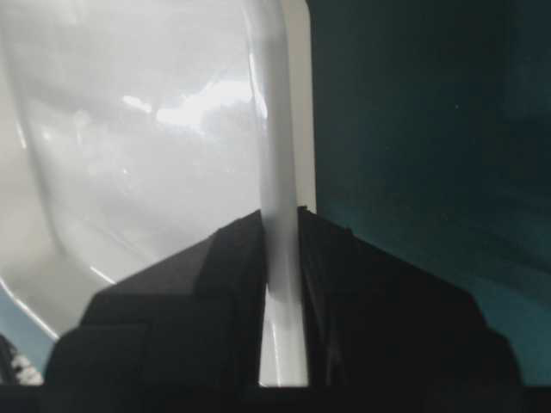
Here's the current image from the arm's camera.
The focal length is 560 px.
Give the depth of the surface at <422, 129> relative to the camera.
Looks like 0.144 m.
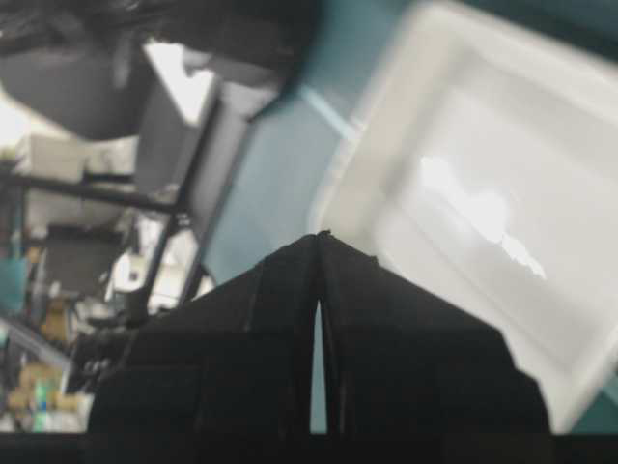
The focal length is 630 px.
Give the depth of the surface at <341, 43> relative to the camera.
Looks like 0.593 m.
